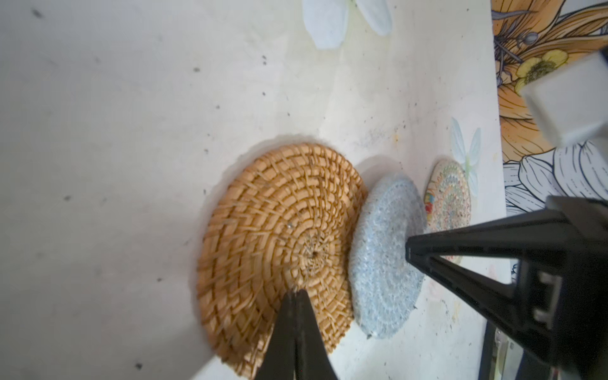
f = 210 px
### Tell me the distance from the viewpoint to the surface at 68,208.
0.061 metres.

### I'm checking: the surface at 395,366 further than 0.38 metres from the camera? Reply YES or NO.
NO.

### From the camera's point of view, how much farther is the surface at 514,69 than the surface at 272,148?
0.259 metres.

